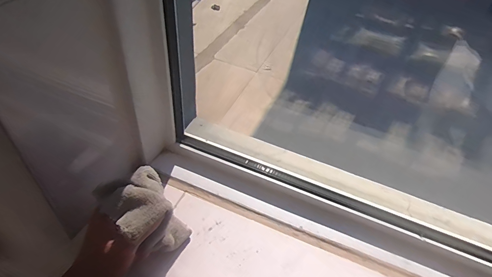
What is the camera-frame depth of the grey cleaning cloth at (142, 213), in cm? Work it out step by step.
Edges: (121, 179), (164, 251)
True size parallel to the image plane: about 10.3 cm
Size in the image = sqrt((164 - 121)^2 + (251 - 179)^2) = 84 px
Focal length: about 320 px
Depth = focal length * true size / size in the image = 320 * 10.3 / 84 = 39.2 cm
